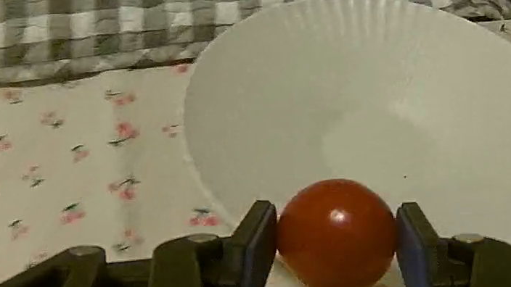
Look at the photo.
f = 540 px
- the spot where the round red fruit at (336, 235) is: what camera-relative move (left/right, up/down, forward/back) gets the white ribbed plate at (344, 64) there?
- Left 0.5 cm; down 5.5 cm; back 18.7 cm.
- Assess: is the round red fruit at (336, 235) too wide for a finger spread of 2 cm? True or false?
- True.
